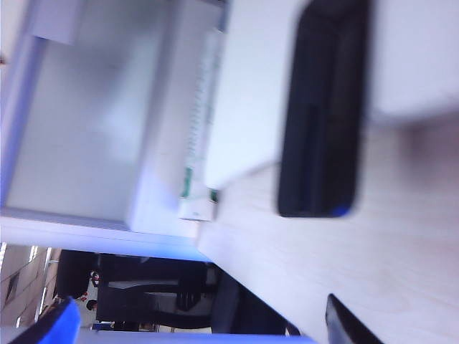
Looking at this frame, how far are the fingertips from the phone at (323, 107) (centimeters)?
Roughly 13.9 centimeters.

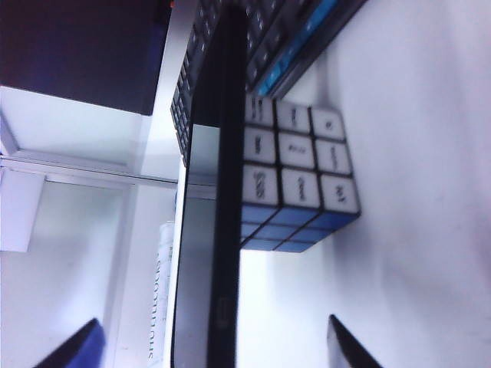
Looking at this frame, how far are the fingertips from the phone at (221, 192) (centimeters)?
Roughly 3.8 centimeters.

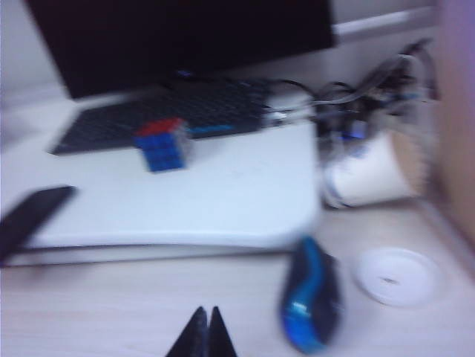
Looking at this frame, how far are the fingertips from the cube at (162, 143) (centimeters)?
Roughly 39.6 centimeters.

